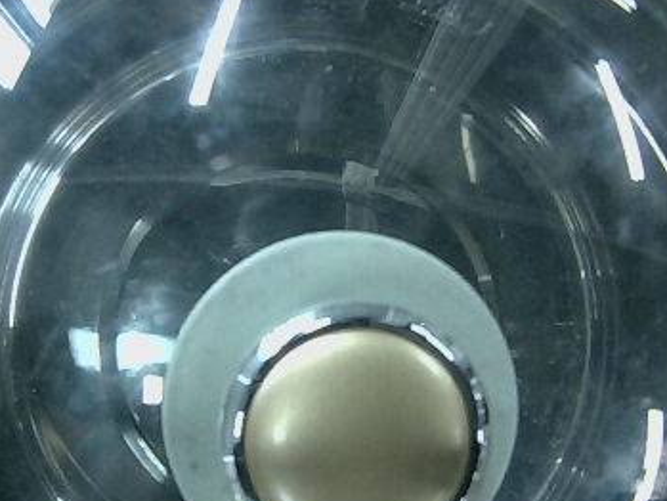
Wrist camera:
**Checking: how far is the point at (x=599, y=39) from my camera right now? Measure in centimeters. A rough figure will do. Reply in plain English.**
From the viewpoint of this photo, the point at (x=599, y=39) is 20 cm away.

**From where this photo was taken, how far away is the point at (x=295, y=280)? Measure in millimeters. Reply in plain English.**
The depth of the point at (x=295, y=280) is 164 mm.

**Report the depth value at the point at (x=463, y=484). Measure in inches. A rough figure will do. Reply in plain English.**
The range from the camera to the point at (x=463, y=484) is 6 in.

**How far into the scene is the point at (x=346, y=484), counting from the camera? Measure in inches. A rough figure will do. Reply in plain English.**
The camera is separated from the point at (x=346, y=484) by 6 in.

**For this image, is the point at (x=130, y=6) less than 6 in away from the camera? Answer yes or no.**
no

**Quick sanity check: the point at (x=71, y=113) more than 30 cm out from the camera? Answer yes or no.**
no

